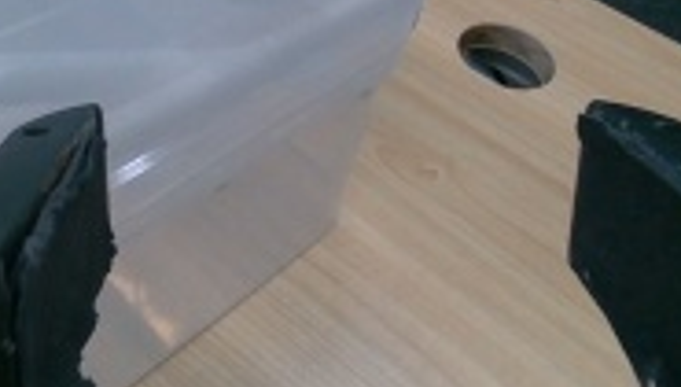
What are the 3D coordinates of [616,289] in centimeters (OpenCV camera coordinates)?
(3.1, 1.0, 9.5)

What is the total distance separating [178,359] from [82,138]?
0.630ft

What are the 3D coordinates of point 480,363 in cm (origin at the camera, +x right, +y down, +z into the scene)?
(4.8, 5.8, 29.1)

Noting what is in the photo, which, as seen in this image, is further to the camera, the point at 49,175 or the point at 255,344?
the point at 255,344

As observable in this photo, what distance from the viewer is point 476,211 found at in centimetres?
33.5

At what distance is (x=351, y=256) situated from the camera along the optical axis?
309mm

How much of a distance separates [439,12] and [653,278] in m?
0.345

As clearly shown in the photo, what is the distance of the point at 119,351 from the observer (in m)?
0.240

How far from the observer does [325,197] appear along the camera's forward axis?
28.9 cm

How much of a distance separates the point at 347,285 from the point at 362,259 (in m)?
0.013

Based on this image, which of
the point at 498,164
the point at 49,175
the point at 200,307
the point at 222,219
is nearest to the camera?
the point at 49,175

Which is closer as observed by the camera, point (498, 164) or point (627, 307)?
point (627, 307)

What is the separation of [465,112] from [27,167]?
0.307 m

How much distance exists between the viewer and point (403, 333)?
293 mm

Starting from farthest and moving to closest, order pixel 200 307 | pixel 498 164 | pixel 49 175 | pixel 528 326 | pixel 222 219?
pixel 498 164, pixel 528 326, pixel 200 307, pixel 222 219, pixel 49 175

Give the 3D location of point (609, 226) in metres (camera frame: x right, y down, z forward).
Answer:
(0.030, 0.003, 0.095)

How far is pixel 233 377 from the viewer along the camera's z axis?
269 millimetres

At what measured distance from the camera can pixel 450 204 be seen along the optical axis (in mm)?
335

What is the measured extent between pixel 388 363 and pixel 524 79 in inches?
7.45

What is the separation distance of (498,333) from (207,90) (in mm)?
163

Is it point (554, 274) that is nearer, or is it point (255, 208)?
point (255, 208)

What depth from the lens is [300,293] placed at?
29.5 centimetres

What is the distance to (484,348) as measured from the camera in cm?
29.6
